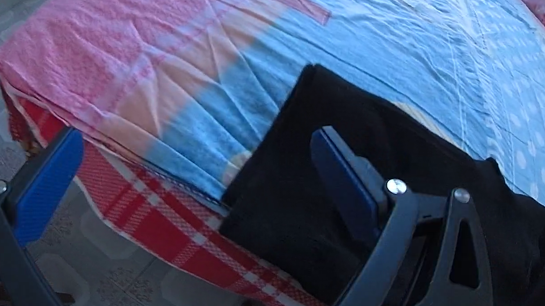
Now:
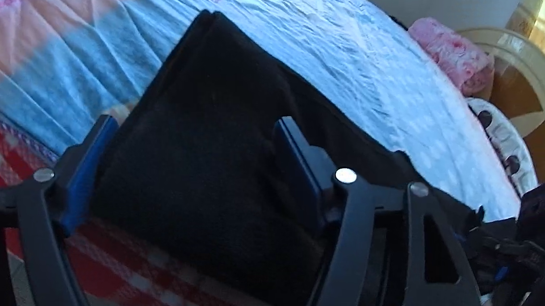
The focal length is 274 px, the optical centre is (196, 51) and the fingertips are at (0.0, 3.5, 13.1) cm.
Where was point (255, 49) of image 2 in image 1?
[351, 93]
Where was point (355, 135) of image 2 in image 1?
[439, 152]
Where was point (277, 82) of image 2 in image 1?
[369, 119]
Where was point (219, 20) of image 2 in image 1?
[319, 73]
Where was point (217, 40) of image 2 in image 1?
[318, 92]
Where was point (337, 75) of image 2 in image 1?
[442, 77]
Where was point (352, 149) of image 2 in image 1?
[434, 165]
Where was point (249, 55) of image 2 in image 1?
[346, 100]
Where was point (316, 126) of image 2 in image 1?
[402, 151]
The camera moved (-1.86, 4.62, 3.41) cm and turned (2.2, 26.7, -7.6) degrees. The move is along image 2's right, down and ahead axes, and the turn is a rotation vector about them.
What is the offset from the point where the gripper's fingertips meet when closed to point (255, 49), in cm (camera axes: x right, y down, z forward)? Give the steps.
Match in image 1: (351, 93)
Lens distortion: too large to triangulate
Depth ≈ 16.0 cm
Right of the camera = (x − centre x) × depth / focal length = (255 − 196) × 16.0 / 274 = 3.4 cm
Down from the camera = (y − centre y) × depth / focal length = (49 − 51) × 16.0 / 274 = -0.1 cm
Offset = (right, down, depth) − fingertips = (3.4, -0.1, 16.0) − (0.0, 3.5, 13.1) = (3.4, -3.6, 2.9) cm
Between the fingers? no
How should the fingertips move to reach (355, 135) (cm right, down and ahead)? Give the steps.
Match in image 1: (439, 152)
Lens distortion: too large to triangulate
Depth ≈ 17.3 cm
Right of the camera ≈ 11.9 cm
Down from the camera ≈ 6.3 cm
Offset = (right, down, depth) − fingertips = (11.9, 6.3, 17.3) − (0.0, 3.5, 13.1) = (11.9, 2.8, 4.2) cm
Between the fingers? no
